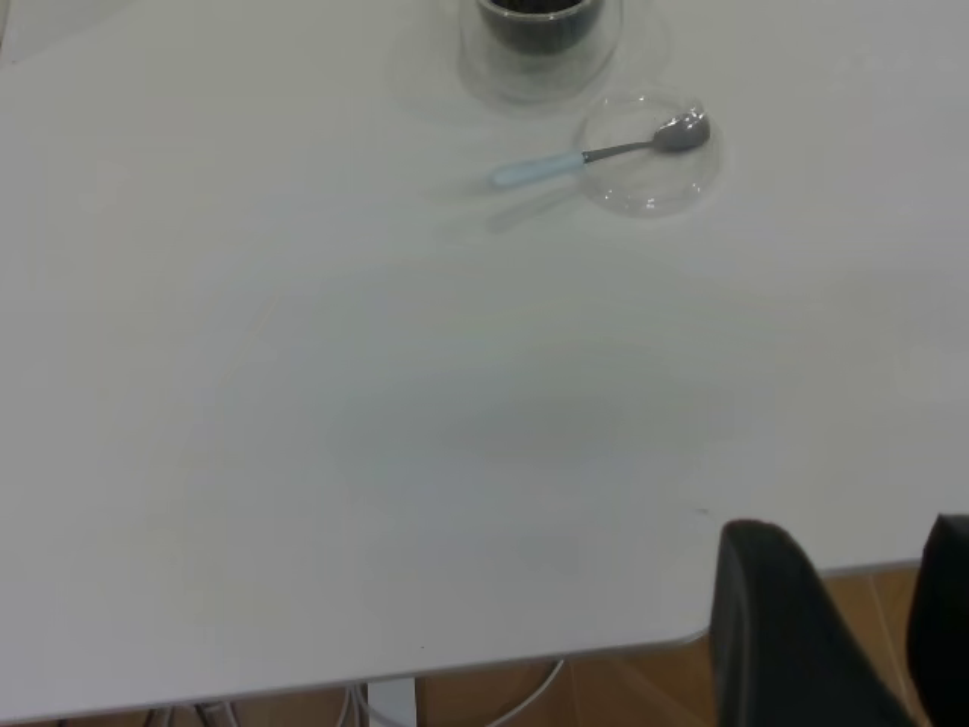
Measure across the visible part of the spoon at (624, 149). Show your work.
Actual span ~ 12.9 cm
Edges: (503, 187), (709, 123)
Span in pixels = sqrt((709 - 503)**2 + (187 - 123)**2) = 216 px
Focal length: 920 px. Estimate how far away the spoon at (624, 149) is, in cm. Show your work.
Distance from the camera = focal length * actual span / span in pixels = 920 * 12.9 / 216 = 54.9 cm
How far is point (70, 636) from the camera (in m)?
0.464
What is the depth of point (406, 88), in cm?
59.9
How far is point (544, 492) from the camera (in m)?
0.474
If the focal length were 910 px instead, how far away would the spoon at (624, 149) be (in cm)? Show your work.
Distance from the camera = focal length * actual span / span in pixels = 910 * 12.9 / 216 = 54.3 cm
